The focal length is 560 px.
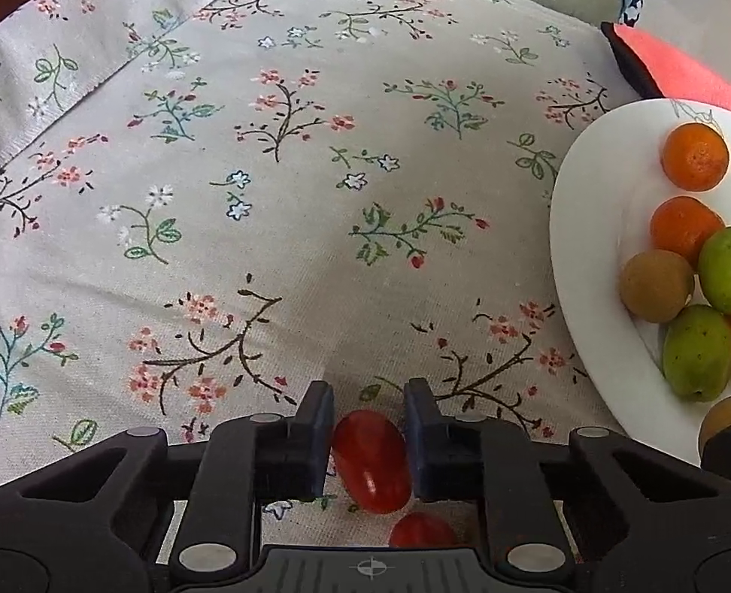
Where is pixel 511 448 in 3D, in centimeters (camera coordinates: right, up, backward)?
(2.5, -2.7, -9.4)

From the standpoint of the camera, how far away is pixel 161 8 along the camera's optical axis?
261mm

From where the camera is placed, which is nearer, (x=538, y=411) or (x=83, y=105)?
(x=538, y=411)

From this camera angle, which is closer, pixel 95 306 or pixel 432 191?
pixel 95 306

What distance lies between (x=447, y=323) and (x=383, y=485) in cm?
6.4

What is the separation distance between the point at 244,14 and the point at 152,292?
0.184m

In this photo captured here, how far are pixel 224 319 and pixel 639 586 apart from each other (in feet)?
0.503

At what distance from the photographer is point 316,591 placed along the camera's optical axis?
0.057 m

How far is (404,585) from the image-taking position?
0.189 ft

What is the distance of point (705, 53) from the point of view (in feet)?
3.008

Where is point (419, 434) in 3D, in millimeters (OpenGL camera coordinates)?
(11, -29, -114)

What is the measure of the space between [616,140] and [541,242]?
64 mm

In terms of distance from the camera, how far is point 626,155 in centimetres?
22.4

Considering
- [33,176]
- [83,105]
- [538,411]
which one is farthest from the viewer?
[83,105]

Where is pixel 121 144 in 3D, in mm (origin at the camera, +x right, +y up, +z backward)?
(-104, 63, -217)

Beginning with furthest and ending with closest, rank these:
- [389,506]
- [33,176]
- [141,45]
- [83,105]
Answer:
[141,45]
[83,105]
[33,176]
[389,506]

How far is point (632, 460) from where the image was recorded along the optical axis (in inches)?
3.29

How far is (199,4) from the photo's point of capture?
0.916 feet

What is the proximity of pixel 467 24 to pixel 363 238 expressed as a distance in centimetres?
17.6

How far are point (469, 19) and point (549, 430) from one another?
24.4 cm

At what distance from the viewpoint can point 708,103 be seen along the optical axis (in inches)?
9.97

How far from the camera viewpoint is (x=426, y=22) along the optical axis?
29.2 cm

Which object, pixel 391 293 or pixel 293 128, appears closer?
pixel 391 293
